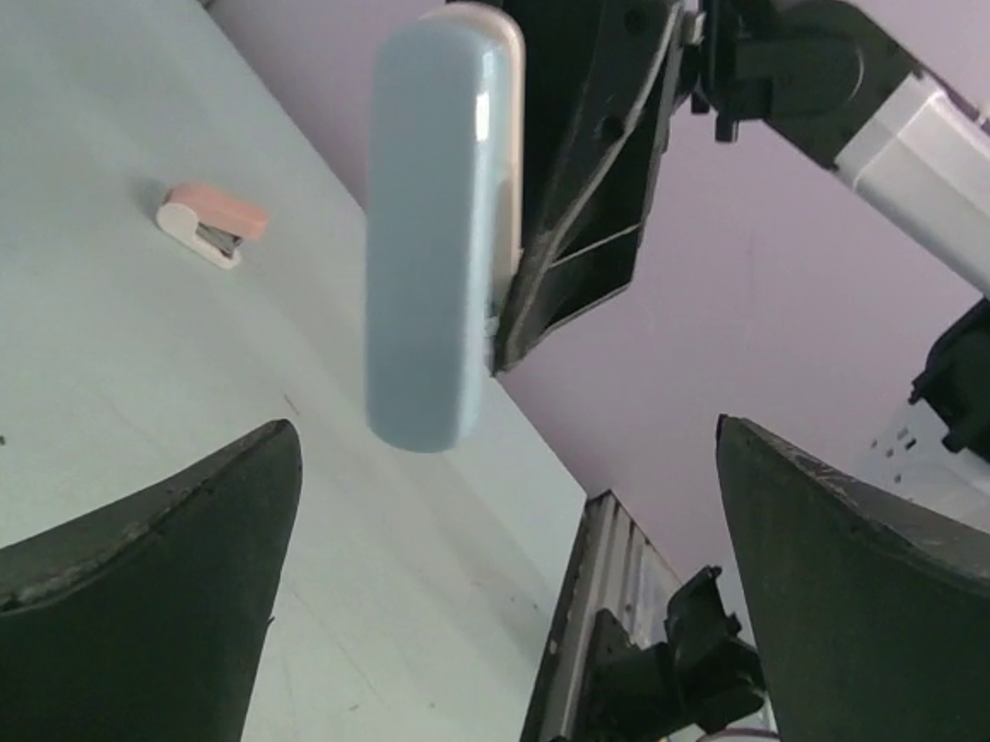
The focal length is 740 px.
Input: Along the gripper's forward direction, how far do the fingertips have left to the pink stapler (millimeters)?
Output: 305 millimetres
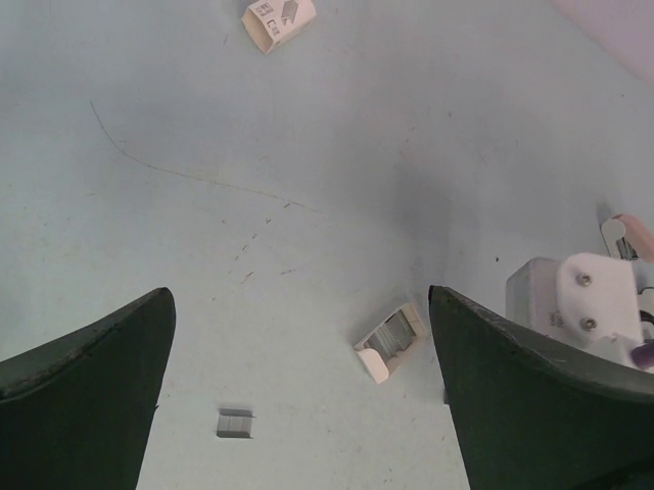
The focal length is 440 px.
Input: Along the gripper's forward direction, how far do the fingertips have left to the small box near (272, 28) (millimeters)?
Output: 240 millimetres
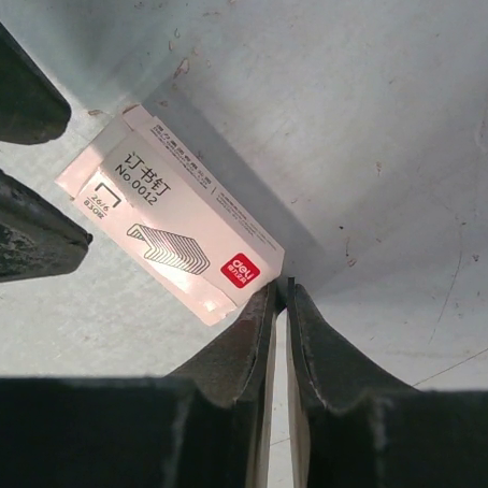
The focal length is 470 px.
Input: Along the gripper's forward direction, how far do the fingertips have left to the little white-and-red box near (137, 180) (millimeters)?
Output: 7 millimetres
